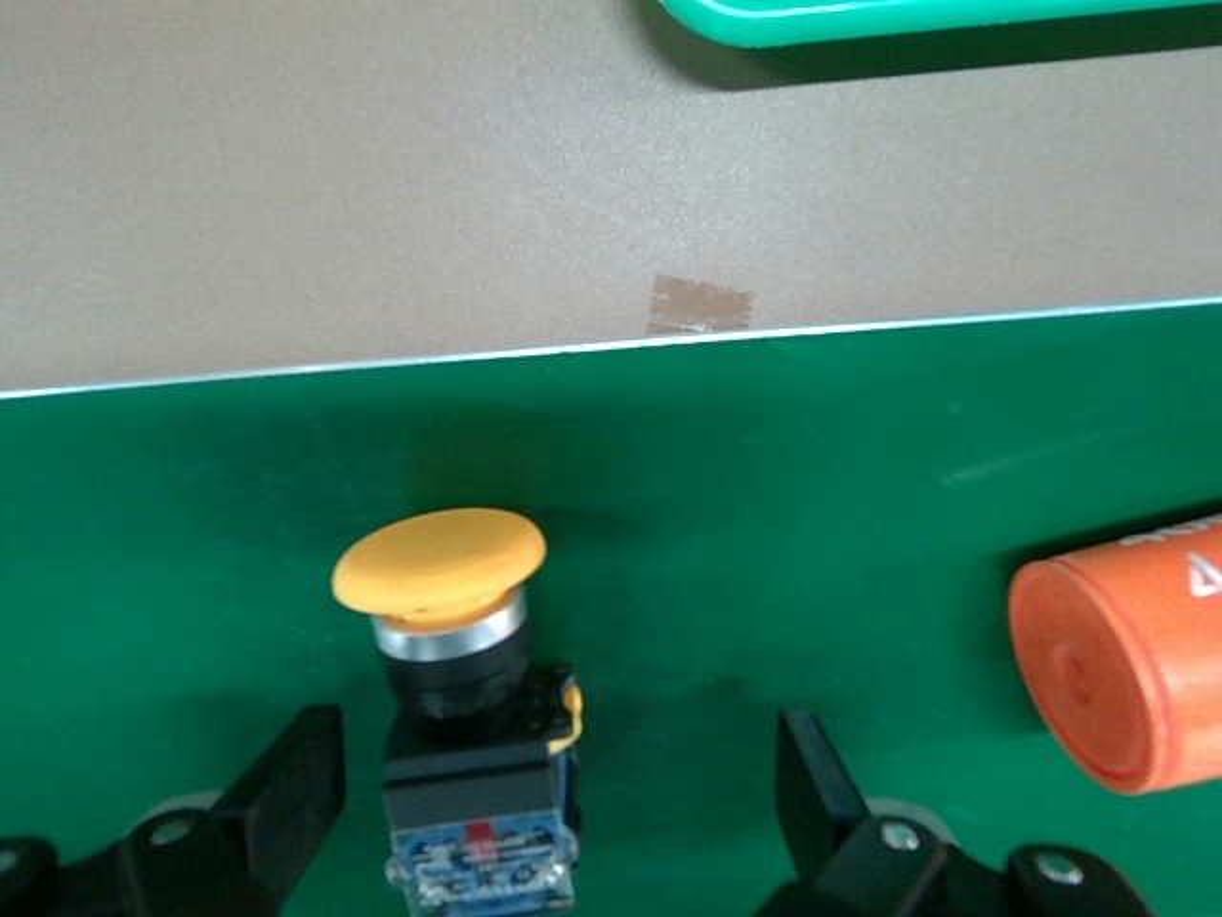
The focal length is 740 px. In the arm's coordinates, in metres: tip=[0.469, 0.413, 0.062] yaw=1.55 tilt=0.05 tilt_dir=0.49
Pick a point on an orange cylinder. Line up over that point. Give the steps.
Orange cylinder: at (1127, 669)
Going straight down, the gripper lands at: (567, 730)
Offset right in the image ≈ 0.105 m
Offset up in the image ≈ 0.023 m
Image right, in the arm's axes = (cos(yaw), sin(yaw)) = (cos(1.55), sin(1.55)) = (0.021, 1.000)
Image up, in the arm's axes = (-sin(yaw), cos(yaw)) = (-1.000, 0.021)
Move = offset right × image right + offset up × image up = 0.105 × (0.021, 1.000) + 0.023 × (-1.000, 0.021) = (-0.021, 0.105) m
New position = tip + move = (0.469, 0.413) + (-0.021, 0.105) = (0.448, 0.518) m
Length of the move = √((-0.021)² + 0.105²) = 0.107 m
Lined up before the move (within 0.02 m)? 0.107 ≥ 0.02, so no
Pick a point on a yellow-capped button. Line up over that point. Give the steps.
Yellow-capped button: at (442, 574)
Going straight down, the gripper lands at: (567, 730)
Offset right in the image ≈ -0.022 m
Offset up in the image ≈ 0.042 m
Image right, in the arm's axes = (cos(yaw), sin(yaw)) = (cos(1.55), sin(1.55)) = (0.021, 1.000)
Image up, in the arm's axes = (-sin(yaw), cos(yaw)) = (-1.000, 0.021)
Move = offset right × image right + offset up × image up = -0.022 × (0.021, 1.000) + 0.042 × (-1.000, 0.021) = (-0.042, -0.021) m
New position = tip + move = (0.469, 0.413) + (-0.042, -0.021) = (0.427, 0.392) m
Length of the move = √((-0.042)² + (-0.021)²) = 0.047 m
Lined up before the move (within 0.02 m)? 0.047 ≥ 0.02, so no
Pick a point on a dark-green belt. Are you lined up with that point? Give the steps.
Dark-green belt: at (802, 497)
Going straight down, the gripper lands at: (567, 730)
Offset right in the image ≈ 0.050 m
Offset up in the image ≈ 0.052 m
Image right, in the arm's axes = (cos(yaw), sin(yaw)) = (cos(1.55), sin(1.55)) = (0.021, 1.000)
Image up, in the arm's axes = (-sin(yaw), cos(yaw)) = (-1.000, 0.021)
Move = offset right × image right + offset up × image up = 0.050 × (0.021, 1.000) + 0.052 × (-1.000, 0.021) = (-0.051, 0.051) m
New position = tip + move = (0.469, 0.413) + (-0.051, 0.051) = (0.418, 0.464) m
Length of the move = √((-0.051)² + 0.051²) = 0.072 m
Lined up (within 0.02 m)? 0.072 ≥ 0.02, so no
